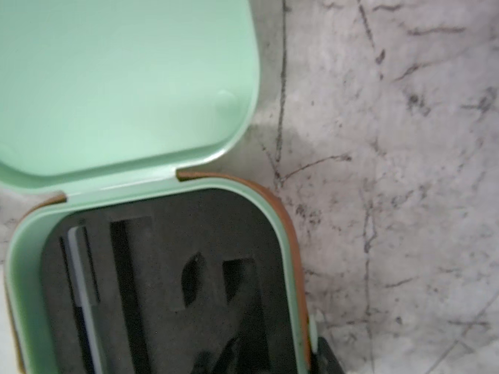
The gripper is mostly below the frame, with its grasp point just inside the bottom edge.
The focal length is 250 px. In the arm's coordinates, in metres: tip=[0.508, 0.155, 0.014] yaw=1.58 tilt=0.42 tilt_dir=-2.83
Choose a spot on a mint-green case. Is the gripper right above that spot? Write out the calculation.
Mint-green case: at (88, 96)
Where the gripper would land: (280, 357)
Gap right in the image ≈ -0.062 m
Gap up in the image ≈ 0.088 m
Image right, in the arm's axes = (cos(yaw), sin(yaw)) = (cos(1.58), sin(1.58)) = (-0.009, 1.000)
Image up, in the arm's axes = (-sin(yaw), cos(yaw)) = (-1.000, -0.009)
Move = gap right * image right + gap up * image up = -0.062 * (-0.009, 1.000) + 0.088 * (-1.000, -0.009) = (-0.087, -0.063) m
Target = tip + move = (0.508, 0.155) + (-0.087, -0.063) = (0.421, 0.092) m
Length of the move = sqrt((-0.087)^2 + (-0.063)^2) = 0.107 m
Lined up (within 0.02 m)? 0.107 >= 0.02, so no
